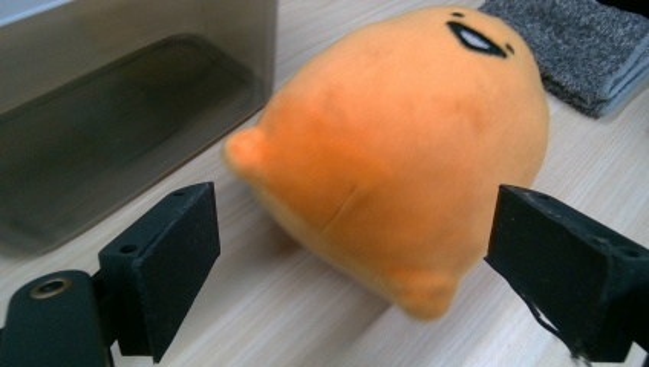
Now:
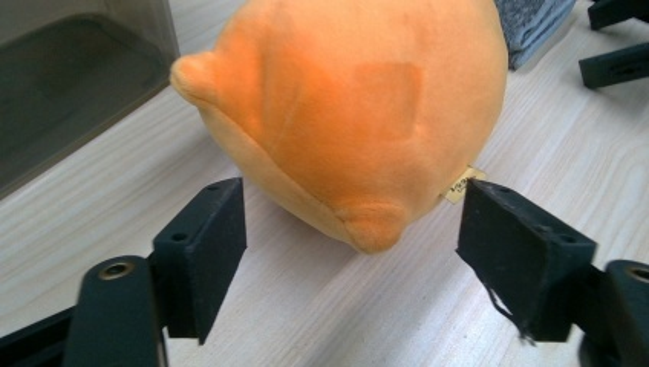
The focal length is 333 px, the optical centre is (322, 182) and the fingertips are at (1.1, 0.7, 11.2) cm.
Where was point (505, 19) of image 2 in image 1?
[590, 65]
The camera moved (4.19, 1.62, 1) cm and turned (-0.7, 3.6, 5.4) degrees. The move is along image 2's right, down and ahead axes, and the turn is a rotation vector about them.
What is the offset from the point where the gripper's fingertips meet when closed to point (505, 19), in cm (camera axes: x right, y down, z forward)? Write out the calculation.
Match in image 1: (590, 65)
Lens distortion: small
Without the rotation = (590, 65) rotated by (0.7, -3.6, -5.4) degrees = (547, 43)
Shift in x = 547 − 505 = 42 px
Pixels from centre = 547 − 322 = 225 px
Depth = (focal length × move right − pixels from centre × move ahead) / shift = (333 × 4.19 − 225 × 1) / 42 = (1395.27 − 225) / 42 = 1170.27 / 42 = 27.9 cm
Right of the camera ≈ 15.6 cm
Down from the camera ≈ -13.9 cm
Offset = (right, down, depth) − fingertips = (15.6, -13.9, 27.9) − (1.1, 0.7, 11.2) = (14.5, -14.6, 16.7) cm
Between the fingers? no
